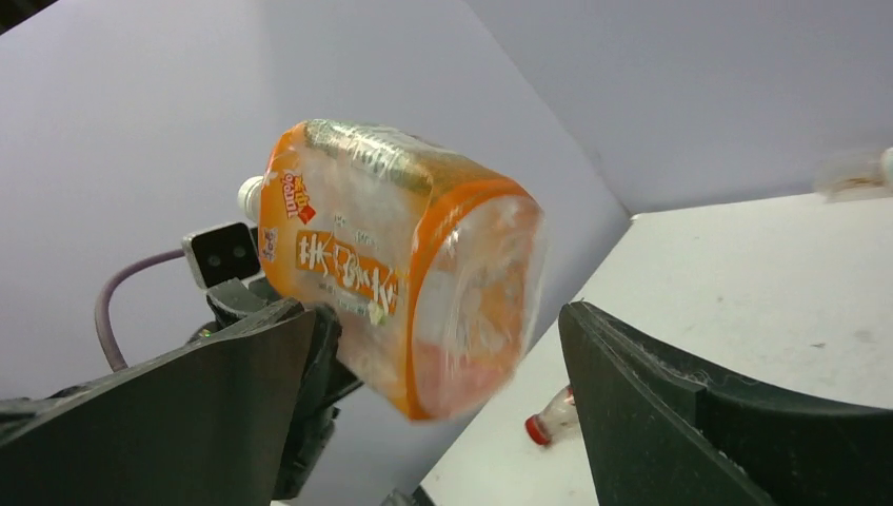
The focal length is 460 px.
Robot, how far are your fingertips from the floral orange bottle @ <401, 237>? Measure in mm.
Answer: 30
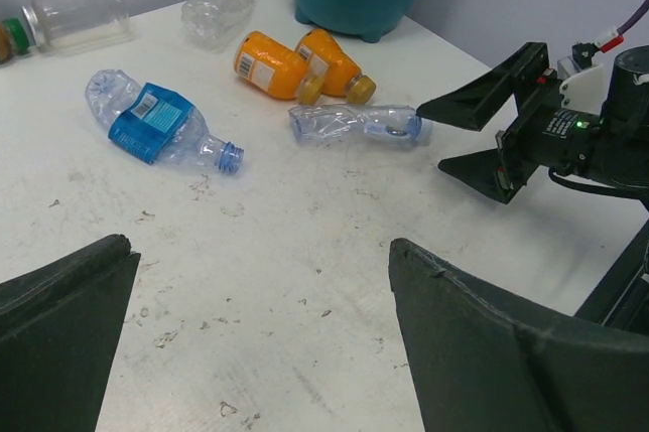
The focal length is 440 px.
Robot, how far are your fingertips from the blue-labelled bottle @ <152, 122>? Measure in mm.
Answer: 395
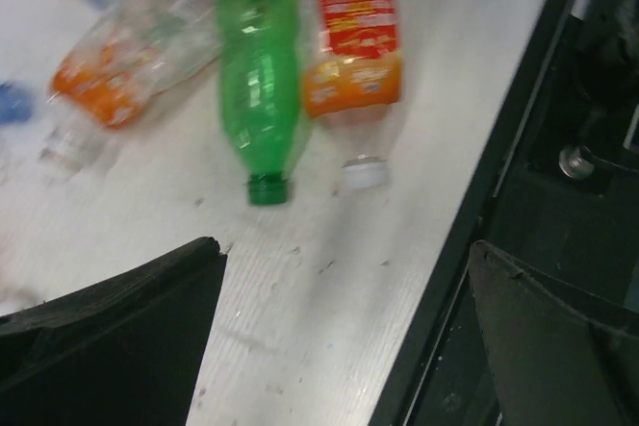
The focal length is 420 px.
Robot, how far are your fingertips from the floral orange bottle @ <352, 77>? Measure in mm.
Answer: 132
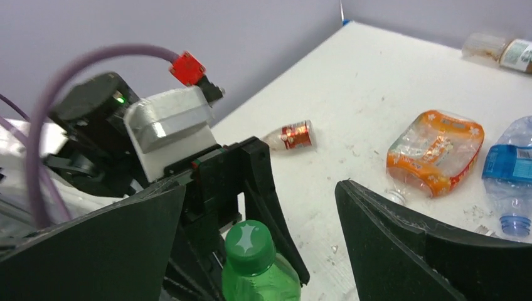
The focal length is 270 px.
Robot, how far are your fingertips from the green screw cap @ <250, 247>? Measure in mm.
Answer: 43
